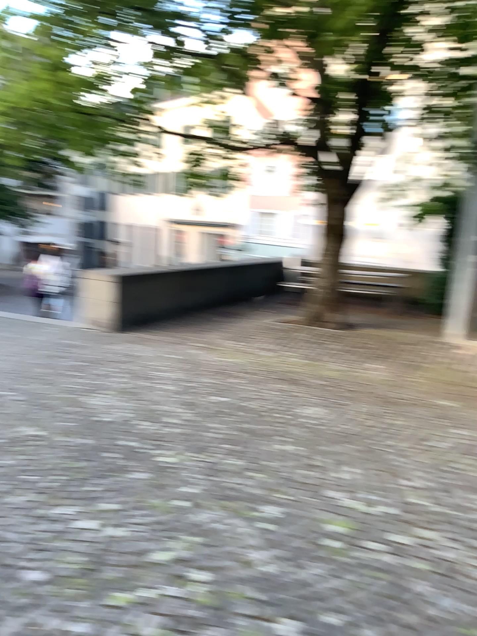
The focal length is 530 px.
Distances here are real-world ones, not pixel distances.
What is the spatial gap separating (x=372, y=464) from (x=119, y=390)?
2.44 meters

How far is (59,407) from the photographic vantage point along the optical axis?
4148 mm

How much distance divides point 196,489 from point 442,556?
1.22 meters

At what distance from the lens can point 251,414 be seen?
407 cm

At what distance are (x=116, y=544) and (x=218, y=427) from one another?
1.60 metres

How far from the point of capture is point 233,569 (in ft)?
6.79

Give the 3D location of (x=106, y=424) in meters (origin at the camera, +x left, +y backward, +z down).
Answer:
(0.94, -3.78, 0.82)

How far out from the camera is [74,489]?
274cm

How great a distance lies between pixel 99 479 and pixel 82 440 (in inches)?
26.0

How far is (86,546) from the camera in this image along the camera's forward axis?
2209 millimetres

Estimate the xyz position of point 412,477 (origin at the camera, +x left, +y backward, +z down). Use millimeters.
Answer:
(-985, -2965, 935)

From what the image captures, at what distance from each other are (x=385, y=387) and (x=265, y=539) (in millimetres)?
2930

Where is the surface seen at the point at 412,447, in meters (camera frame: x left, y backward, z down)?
(-1.14, -3.44, 0.89)

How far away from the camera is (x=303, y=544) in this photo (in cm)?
226

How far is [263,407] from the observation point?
426 centimetres

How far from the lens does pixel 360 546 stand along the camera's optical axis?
225cm

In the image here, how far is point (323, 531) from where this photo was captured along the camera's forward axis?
236cm
